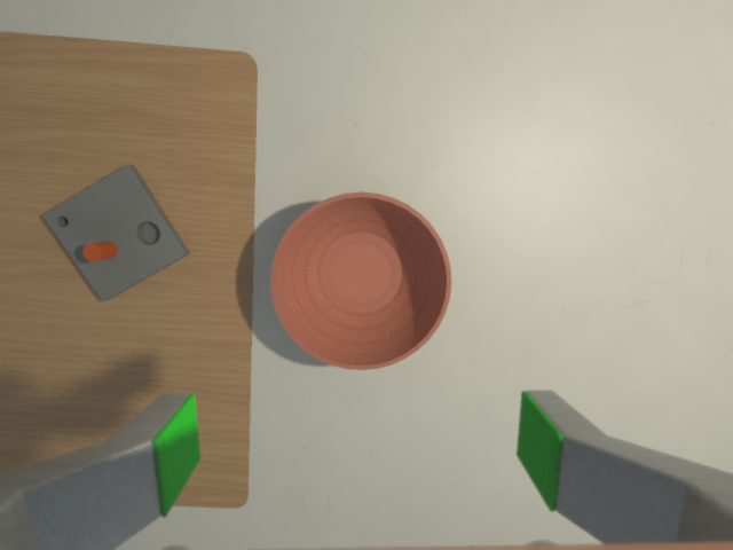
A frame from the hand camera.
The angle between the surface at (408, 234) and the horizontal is 55°.
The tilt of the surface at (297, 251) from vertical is 29°.
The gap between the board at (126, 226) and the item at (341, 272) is 7.2 centimeters.
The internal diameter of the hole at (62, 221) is 0.8 centimeters.
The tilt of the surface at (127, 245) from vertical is 90°.
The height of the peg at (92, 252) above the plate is 1.8 centimeters.
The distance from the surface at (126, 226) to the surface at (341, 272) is 14.9 centimeters.
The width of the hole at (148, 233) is 1.6 centimeters.
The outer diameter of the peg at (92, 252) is 1.2 centimeters.
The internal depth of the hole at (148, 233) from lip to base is 0.7 centimeters.
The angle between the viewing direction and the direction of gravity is 10°.
